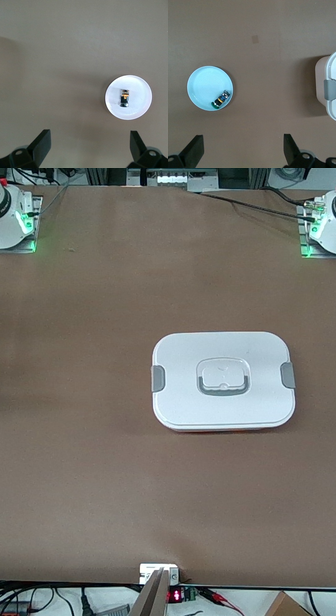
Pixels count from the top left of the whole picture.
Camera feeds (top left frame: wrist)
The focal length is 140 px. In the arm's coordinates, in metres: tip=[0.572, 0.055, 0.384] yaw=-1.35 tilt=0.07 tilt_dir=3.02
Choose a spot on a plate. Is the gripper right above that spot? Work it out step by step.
Plate: pixel (141, 105)
Where the gripper would land: (99, 82)
Error right in the picture ≈ 0.174 m
Error up in the picture ≈ -0.096 m
Picture right, in the arm's axes = (cos(yaw), sin(yaw)) = (cos(-1.35), sin(-1.35)) = (0.219, -0.976)
Picture up, in the arm's axes = (-sin(yaw), cos(yaw)) = (0.976, 0.219)
Move = error right * picture right + error up * picture up = 0.174 * (0.219, -0.976) + (-0.096) * (0.976, 0.219) = (-0.056, -0.191) m
Goal = tip + move = (0.572, 0.055) + (-0.056, -0.191) = (0.516, -0.136) m
Length of the move = sqrt((-0.056)^2 + (-0.191)^2) = 0.199 m
Lined up (within 0.02 m)? 0.199 >= 0.02, so no
